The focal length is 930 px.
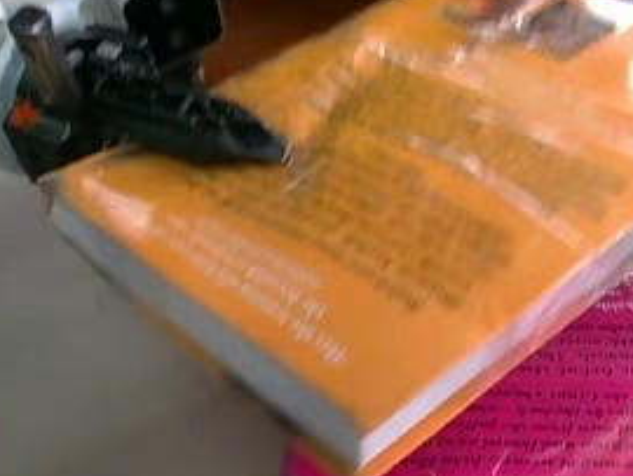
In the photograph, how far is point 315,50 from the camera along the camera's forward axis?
35.5 centimetres

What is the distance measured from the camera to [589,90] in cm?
32.5

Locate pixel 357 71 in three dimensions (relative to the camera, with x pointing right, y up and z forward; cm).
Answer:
(1.4, 5.9, 34.3)

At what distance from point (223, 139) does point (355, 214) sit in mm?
51

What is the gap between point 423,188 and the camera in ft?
0.94

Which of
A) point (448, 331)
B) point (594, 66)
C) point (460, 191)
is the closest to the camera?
point (448, 331)

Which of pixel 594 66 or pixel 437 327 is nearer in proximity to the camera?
pixel 437 327

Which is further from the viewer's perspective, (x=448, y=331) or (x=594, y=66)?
(x=594, y=66)

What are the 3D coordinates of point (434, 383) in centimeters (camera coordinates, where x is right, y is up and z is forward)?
(2.9, -3.6, 23.0)

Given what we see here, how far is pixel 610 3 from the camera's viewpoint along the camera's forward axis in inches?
14.61

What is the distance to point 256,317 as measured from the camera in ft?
0.82

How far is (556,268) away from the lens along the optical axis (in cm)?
25.8

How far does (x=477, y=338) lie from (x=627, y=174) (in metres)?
0.08

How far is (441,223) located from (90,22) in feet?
0.53

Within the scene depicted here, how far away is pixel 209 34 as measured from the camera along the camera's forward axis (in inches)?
15.82

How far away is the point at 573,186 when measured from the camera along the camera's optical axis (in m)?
0.28

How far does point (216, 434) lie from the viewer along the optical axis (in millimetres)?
330

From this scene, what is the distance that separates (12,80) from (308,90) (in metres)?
0.11

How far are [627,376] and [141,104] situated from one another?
0.18 metres

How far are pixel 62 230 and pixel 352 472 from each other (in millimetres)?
132

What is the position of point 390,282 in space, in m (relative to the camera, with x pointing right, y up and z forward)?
(0.020, -0.013, 0.257)

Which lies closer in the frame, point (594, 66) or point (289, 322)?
point (289, 322)

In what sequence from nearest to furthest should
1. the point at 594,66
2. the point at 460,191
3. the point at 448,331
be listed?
the point at 448,331 → the point at 460,191 → the point at 594,66
